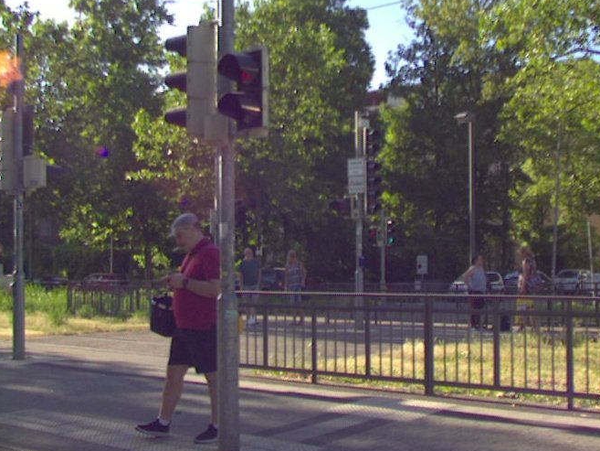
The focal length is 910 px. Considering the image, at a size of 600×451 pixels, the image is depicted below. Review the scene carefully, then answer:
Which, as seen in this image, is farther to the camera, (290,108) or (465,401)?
(290,108)

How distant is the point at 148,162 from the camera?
114 feet

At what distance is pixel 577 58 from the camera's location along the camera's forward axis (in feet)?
90.1

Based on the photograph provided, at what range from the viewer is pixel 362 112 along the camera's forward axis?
166 feet

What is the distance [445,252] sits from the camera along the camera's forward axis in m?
52.5

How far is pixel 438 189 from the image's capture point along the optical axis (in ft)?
178

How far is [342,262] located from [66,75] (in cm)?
1846

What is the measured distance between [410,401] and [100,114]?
39602 millimetres

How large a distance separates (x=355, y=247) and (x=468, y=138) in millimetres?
26969

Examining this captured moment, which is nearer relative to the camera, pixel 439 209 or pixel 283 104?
pixel 283 104

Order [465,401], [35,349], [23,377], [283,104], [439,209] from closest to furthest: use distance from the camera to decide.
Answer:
[465,401], [23,377], [35,349], [283,104], [439,209]

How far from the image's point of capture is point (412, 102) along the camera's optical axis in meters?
60.1

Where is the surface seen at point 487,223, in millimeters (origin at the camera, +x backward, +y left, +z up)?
(-56135, -11384, 86)

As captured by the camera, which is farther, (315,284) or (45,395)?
(315,284)

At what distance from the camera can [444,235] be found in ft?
173

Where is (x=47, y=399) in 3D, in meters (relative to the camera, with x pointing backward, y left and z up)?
(-10.00, 2.81, -1.88)

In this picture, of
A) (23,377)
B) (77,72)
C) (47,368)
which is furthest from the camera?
(77,72)

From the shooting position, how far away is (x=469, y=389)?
959cm

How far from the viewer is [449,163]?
51.0 m

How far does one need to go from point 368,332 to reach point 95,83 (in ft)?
132

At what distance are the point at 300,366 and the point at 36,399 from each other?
3.00 metres

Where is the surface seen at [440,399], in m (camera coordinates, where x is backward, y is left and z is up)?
(-8.93, -1.37, -1.65)

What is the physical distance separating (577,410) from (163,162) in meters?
32.3
